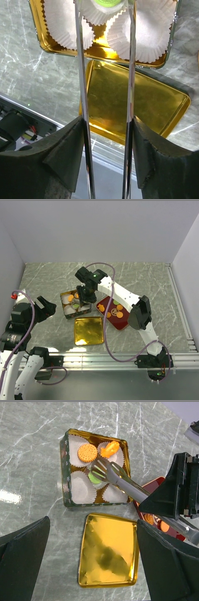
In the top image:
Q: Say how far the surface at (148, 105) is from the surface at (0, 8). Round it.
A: I'd say 12 inches.
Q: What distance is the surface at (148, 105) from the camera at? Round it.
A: That's 11 inches.
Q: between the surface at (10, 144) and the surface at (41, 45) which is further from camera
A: The surface at (10, 144) is deeper.
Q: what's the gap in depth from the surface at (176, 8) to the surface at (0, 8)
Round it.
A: The gap is 5 inches.
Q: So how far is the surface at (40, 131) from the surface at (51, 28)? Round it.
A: The distance is about 12 inches.
